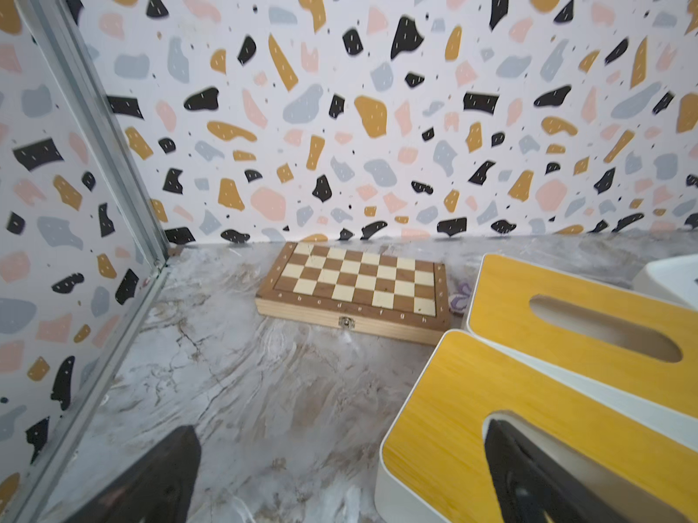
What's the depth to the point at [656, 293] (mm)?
Approximately 325 mm.
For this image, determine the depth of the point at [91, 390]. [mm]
Close to 324 mm.
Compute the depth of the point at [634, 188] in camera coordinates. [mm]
Roughly 544 mm from the viewpoint.
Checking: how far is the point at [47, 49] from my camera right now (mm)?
That's 329 mm.
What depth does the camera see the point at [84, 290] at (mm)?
That's 367 mm.
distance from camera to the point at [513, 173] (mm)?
I'd say 507 mm.
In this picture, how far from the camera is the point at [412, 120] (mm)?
It's roughly 442 mm from the lens.
